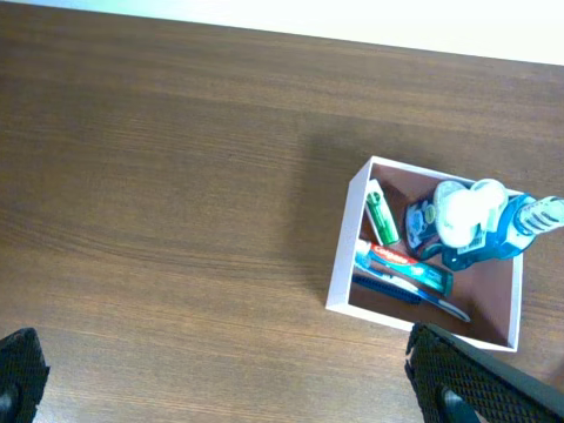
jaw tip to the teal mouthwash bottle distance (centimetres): 41.4
